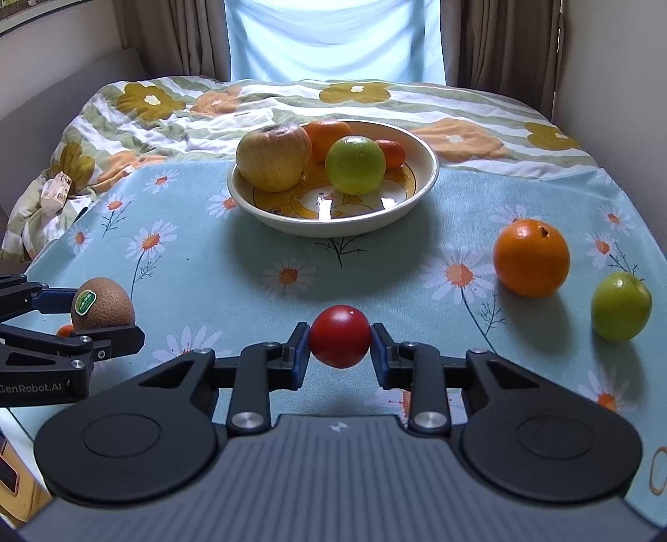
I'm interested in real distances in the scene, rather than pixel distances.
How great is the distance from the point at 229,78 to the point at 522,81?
1.522 metres

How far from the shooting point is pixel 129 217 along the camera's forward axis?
31.3cm

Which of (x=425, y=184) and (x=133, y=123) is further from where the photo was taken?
(x=133, y=123)

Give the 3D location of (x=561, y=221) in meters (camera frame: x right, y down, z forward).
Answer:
(0.231, -0.037, 0.258)

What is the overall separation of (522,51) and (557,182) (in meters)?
1.191

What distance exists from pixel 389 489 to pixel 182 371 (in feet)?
0.225

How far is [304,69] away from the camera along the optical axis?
1406 millimetres

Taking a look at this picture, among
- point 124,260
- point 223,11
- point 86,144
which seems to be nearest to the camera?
point 124,260

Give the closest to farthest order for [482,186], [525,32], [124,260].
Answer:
[124,260]
[482,186]
[525,32]

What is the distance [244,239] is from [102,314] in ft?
0.473

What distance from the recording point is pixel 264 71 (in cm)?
144.4

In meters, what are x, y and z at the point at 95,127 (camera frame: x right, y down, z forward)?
(-0.940, -0.506, 0.854)

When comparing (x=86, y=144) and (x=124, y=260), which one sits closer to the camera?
(x=124, y=260)

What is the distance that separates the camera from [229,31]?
4.196 feet

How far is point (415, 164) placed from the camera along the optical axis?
0.999 ft

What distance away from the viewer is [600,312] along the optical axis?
15.9 cm

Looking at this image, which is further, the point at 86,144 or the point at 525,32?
the point at 525,32

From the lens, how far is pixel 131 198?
1.128 feet

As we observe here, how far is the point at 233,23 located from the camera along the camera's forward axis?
124.2 cm

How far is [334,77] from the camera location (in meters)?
1.411

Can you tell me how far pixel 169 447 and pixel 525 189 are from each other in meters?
0.368

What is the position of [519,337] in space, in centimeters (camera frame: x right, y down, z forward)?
(12.4, 5.5, 18.1)

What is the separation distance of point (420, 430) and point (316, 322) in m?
0.097
